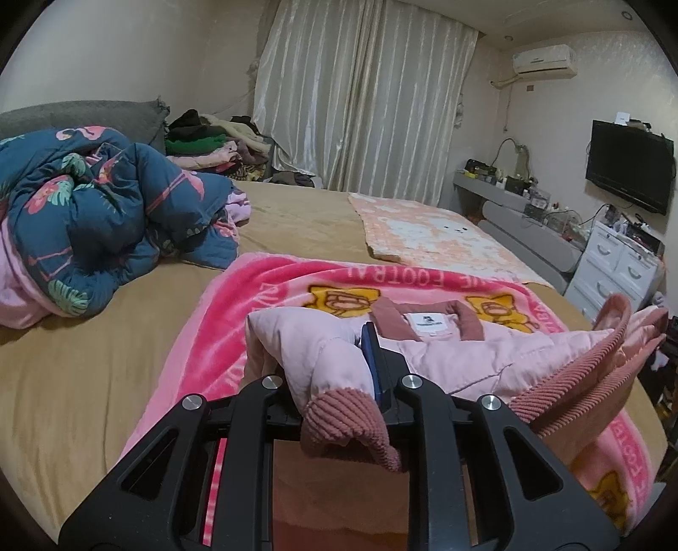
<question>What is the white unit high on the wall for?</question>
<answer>It is an air conditioner, used to cool or heat the room.</answer>
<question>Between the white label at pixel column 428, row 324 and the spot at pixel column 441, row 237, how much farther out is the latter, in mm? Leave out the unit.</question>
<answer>587</answer>
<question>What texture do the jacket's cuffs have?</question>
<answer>Ribbed knit</answer>
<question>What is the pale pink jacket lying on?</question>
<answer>A bright pink blanket on the bed</answer>
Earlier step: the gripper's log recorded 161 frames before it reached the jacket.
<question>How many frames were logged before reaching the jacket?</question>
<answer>The log recorded 161 frames before the gripper reached the jacket.</answer>
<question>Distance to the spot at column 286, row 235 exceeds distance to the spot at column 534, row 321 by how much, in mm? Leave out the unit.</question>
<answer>298</answer>
